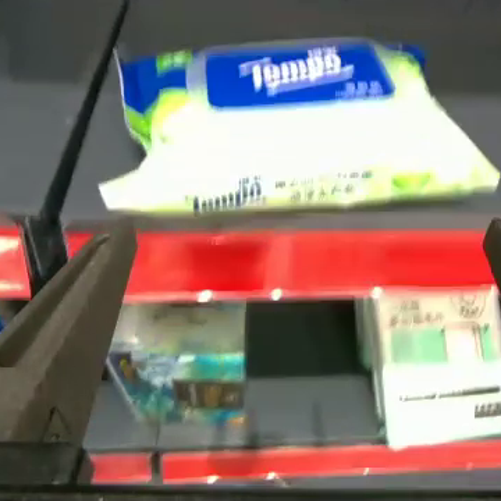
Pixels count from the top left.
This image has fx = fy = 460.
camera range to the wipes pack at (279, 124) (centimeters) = 23.2
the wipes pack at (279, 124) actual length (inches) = 6.7
